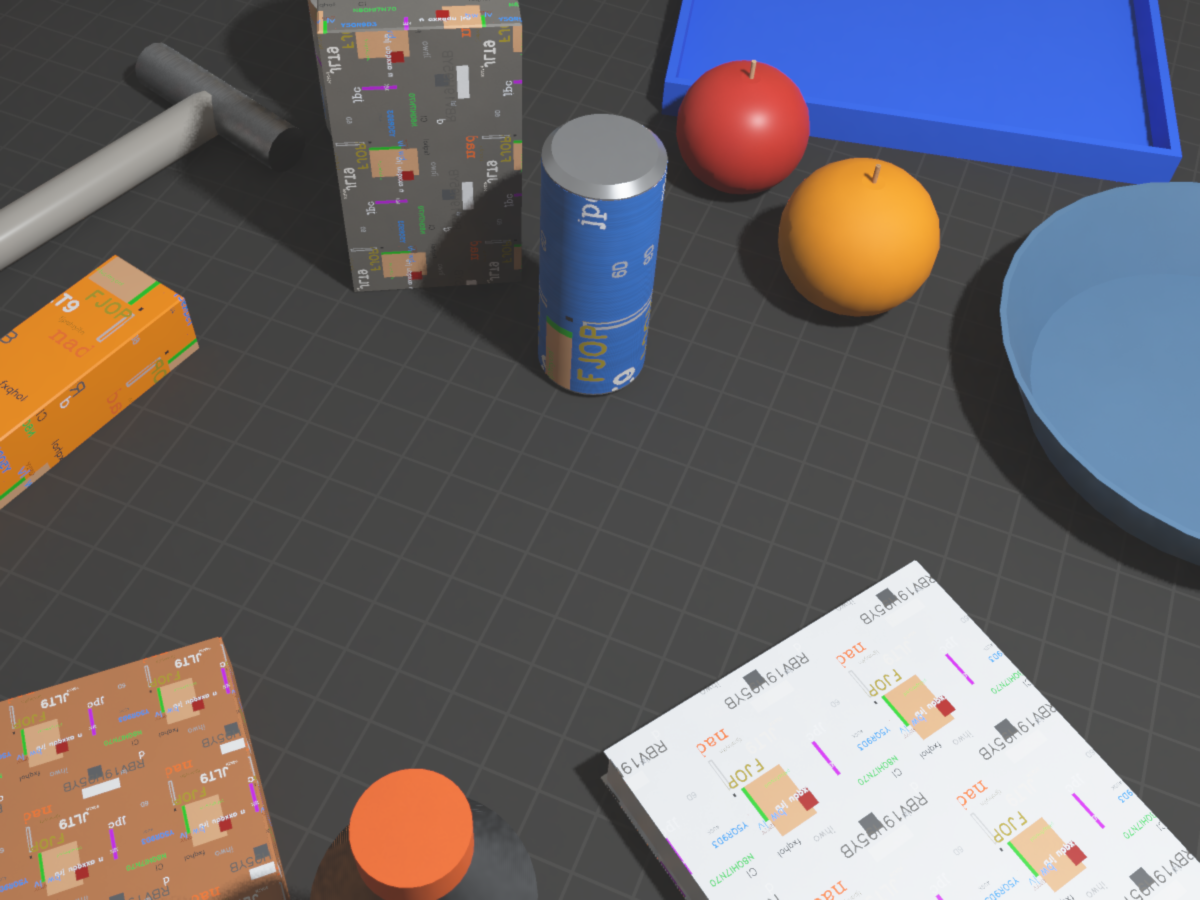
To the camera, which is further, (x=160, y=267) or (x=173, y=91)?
(x=173, y=91)

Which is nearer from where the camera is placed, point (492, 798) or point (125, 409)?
point (492, 798)

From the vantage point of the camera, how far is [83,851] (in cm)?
46.9

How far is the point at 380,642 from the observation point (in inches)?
21.80

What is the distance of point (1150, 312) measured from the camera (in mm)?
688

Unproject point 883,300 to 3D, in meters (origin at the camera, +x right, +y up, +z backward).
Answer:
(0.139, 0.073, -0.644)

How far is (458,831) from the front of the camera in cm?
32.1

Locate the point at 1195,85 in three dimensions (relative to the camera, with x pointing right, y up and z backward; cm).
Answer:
(37.0, 22.6, -81.4)

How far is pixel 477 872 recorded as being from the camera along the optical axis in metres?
0.34

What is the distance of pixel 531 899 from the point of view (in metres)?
0.36

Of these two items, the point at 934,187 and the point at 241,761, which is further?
the point at 934,187

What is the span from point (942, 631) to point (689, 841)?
0.464ft

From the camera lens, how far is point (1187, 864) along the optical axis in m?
0.49

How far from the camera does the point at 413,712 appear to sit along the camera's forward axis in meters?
0.54

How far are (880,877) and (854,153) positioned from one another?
43.4cm

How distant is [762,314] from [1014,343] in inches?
4.98

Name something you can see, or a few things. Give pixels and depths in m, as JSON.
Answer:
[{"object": "can", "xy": [598, 250], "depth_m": 0.558}]

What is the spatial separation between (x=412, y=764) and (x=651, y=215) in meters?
0.25
